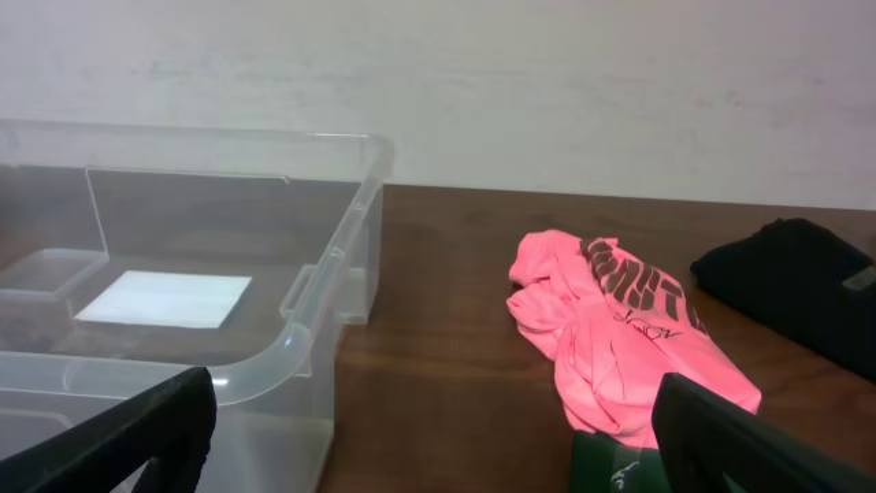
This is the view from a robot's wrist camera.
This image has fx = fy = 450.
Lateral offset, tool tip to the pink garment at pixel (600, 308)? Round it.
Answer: Around 12 centimeters right.
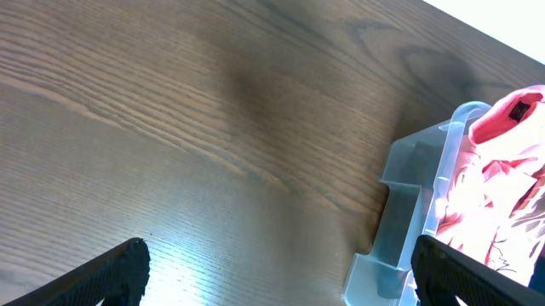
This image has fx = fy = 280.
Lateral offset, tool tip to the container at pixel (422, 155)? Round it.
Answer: Around 17 centimeters right.
